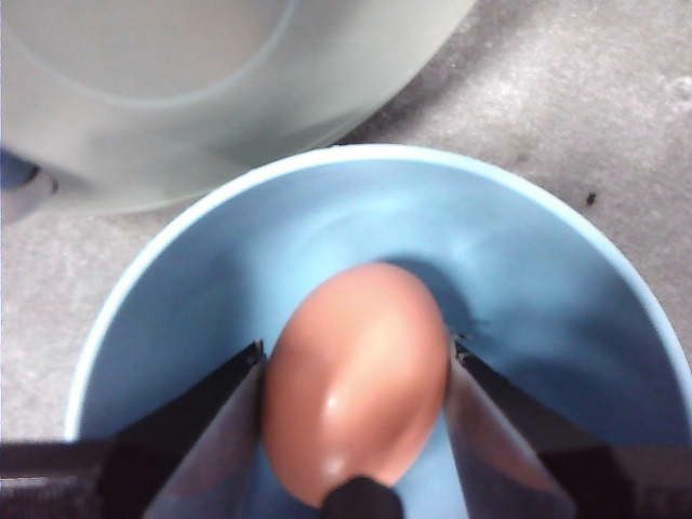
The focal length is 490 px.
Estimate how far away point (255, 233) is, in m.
0.115
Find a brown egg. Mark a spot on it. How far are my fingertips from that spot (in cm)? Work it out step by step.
Where the fingertips would meet: at (354, 352), depth ≈ 13.4 cm
Brown egg: at (359, 364), depth ≈ 10.4 cm
Forward = object depth − fingertip depth = 10.4 − 13.4 = -3.0 cm
Right of the fingertips ≈ 0.1 cm
Down from the fingertips ≈ -0.3 cm
Total distance = √(forward² + right² + down²) = √((-3.0)² + 0.1² + (-0.3)²) = 3.0 cm
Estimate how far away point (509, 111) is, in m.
0.155
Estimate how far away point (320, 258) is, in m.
0.130
